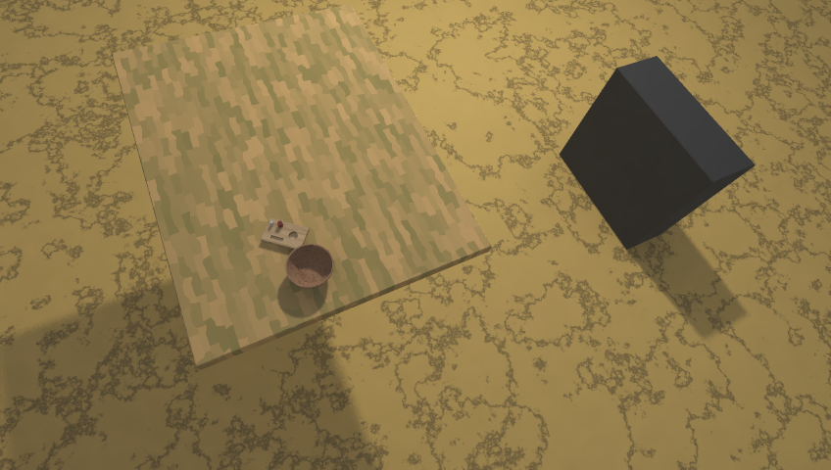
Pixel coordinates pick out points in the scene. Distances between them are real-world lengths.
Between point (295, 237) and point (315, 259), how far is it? 7 centimetres
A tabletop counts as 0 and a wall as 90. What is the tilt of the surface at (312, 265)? 1°
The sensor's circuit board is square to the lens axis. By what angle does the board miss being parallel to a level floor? 27°
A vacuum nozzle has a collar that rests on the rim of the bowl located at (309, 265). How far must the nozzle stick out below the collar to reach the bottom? 3 centimetres
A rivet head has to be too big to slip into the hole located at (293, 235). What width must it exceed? 2 centimetres
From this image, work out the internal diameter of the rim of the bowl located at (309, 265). 8 centimetres
